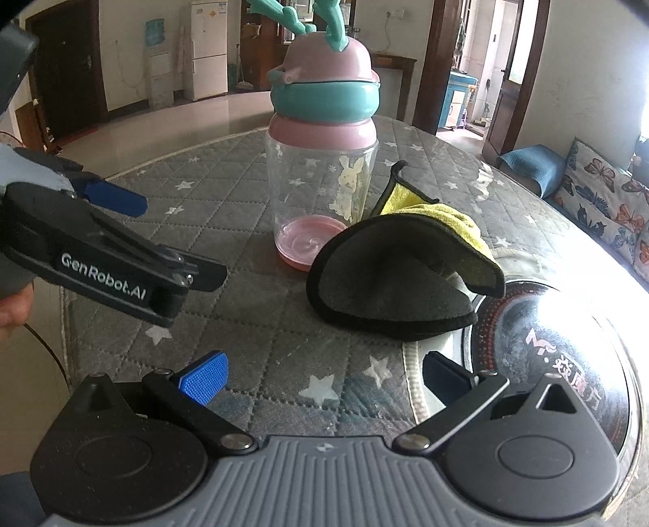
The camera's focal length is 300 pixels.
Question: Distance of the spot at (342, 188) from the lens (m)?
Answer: 0.22m

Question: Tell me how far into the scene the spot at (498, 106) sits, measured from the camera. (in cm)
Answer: 226cm

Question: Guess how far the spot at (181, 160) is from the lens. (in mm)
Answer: 462mm

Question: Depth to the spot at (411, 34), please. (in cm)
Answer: 180cm

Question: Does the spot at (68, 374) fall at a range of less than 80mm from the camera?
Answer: no

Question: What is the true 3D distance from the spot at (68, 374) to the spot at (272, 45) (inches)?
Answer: 177in

